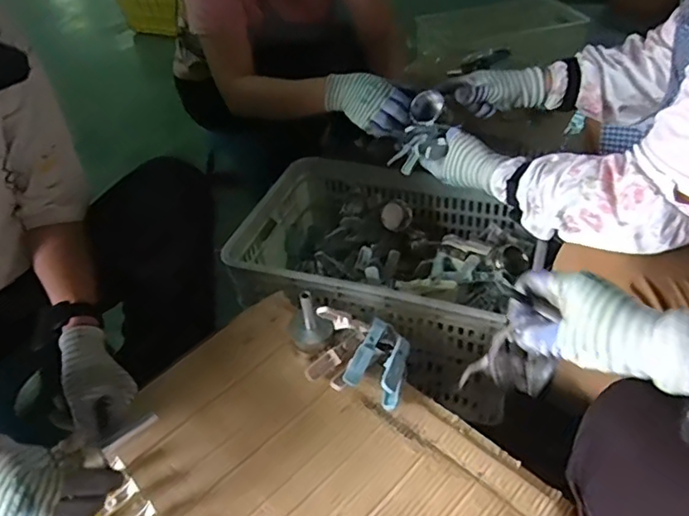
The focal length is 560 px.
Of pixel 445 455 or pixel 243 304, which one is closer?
pixel 445 455

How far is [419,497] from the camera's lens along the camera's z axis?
2.003ft

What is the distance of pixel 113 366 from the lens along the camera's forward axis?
2.375 feet

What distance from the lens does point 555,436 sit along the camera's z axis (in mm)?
926

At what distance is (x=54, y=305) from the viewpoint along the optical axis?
2.558 ft

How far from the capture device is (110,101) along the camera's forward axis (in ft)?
7.311

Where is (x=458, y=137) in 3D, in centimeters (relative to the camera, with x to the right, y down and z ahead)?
(16.8, -17.8, 82.4)

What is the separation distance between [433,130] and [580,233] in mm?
332

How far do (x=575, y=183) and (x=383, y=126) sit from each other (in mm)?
385

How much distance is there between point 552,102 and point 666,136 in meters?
0.374

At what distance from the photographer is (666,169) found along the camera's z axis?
58.4 cm

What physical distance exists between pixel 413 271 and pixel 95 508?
2.298 ft

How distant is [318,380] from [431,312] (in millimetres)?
222

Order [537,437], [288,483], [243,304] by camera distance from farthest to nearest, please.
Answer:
[243,304], [537,437], [288,483]

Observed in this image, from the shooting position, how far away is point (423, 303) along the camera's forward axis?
0.848 metres

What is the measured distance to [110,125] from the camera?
7.372ft

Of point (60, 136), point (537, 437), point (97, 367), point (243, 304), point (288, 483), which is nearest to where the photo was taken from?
point (288, 483)

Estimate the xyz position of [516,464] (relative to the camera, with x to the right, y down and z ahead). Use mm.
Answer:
(193, 232, 626)

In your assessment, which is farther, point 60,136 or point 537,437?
point 537,437

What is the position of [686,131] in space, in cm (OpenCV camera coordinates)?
(34.7, -12.8, 56.7)

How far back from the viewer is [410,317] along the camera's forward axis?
0.890 meters

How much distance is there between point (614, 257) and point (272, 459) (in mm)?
468

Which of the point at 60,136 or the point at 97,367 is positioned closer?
the point at 97,367
